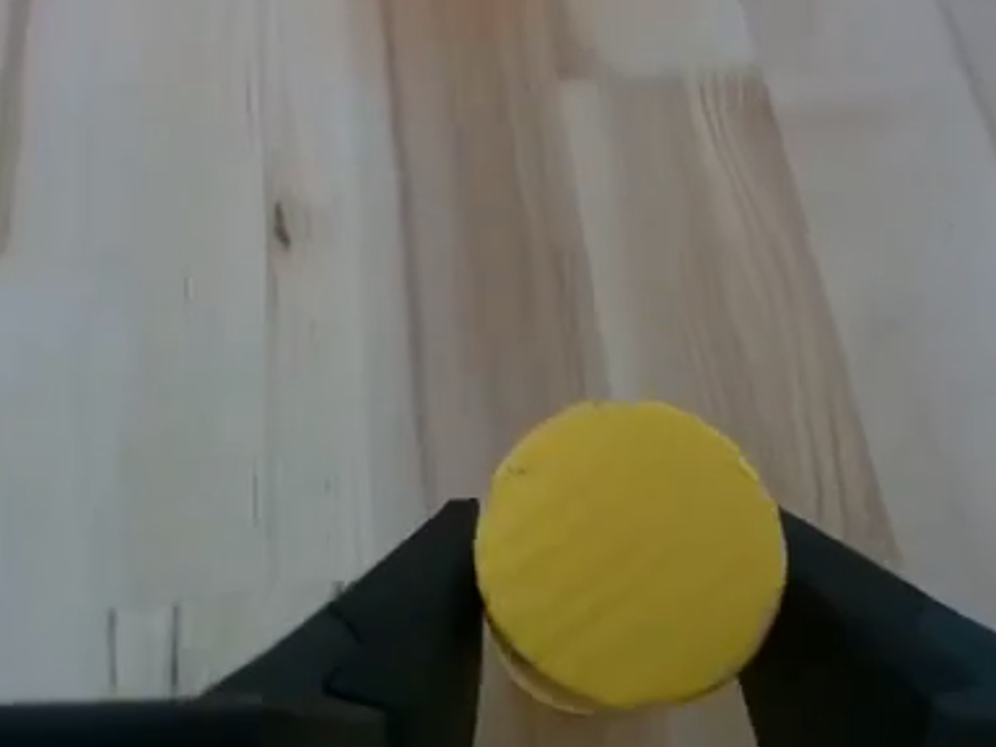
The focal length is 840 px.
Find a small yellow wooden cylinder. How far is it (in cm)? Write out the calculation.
Location: (628, 553)
Edge pixels: (476, 572), (783, 536)
Span in pixels = sqrt((783 - 476)**2 + (572 - 536)**2) = 309 px
Real span ~ 3.0 cm
Depth = focal length * real span / span in pixels = 840 * 3.0 / 309 = 8.2 cm
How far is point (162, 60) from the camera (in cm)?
18.0
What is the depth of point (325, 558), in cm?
14.1
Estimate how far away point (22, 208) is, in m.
0.166
